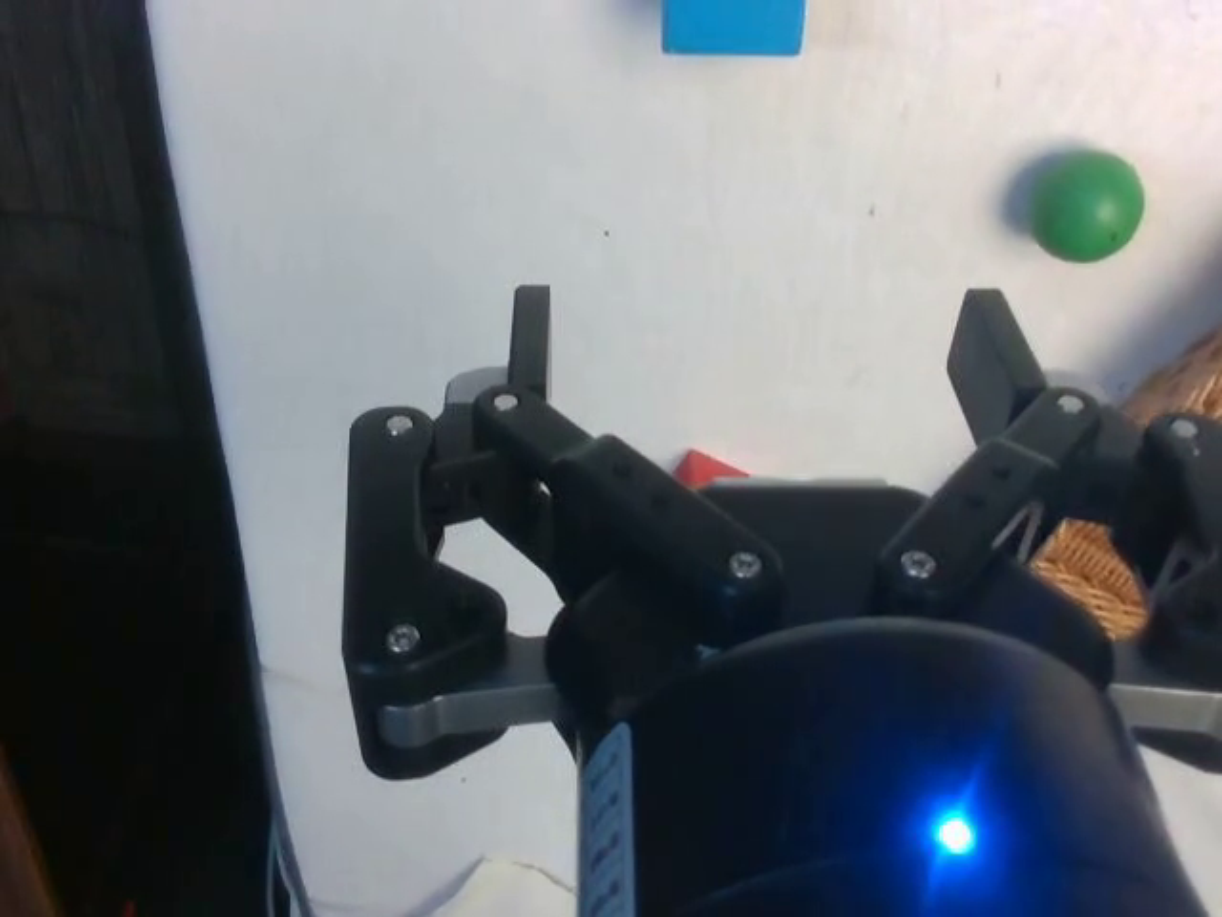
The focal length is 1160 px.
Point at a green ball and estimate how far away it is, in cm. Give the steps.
Position in the image: (1089, 203)
Edges: (1087, 149), (1087, 262)
Size in pixels = 262 - 149 = 113 px
True size ≈ 4.3 cm
Distance = focal length · true size / size in pixels = 1160 · 4.3 / 113 = 44.1 cm
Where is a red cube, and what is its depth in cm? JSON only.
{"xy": [711, 465], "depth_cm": 57.9}
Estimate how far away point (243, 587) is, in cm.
65.1
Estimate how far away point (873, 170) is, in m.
0.484
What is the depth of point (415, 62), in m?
0.462
